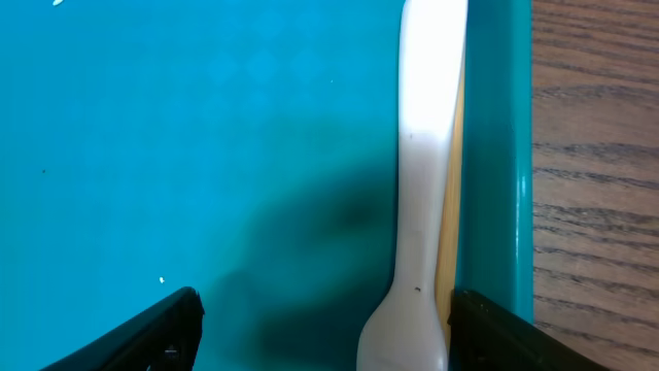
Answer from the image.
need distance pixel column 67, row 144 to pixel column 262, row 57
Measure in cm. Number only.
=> 9.4
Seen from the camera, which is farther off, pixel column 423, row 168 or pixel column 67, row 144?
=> pixel column 67, row 144
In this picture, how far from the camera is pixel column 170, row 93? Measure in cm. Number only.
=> 13.7
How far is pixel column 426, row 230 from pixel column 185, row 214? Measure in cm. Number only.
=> 8.7
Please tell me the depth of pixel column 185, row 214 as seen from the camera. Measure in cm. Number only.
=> 12.6
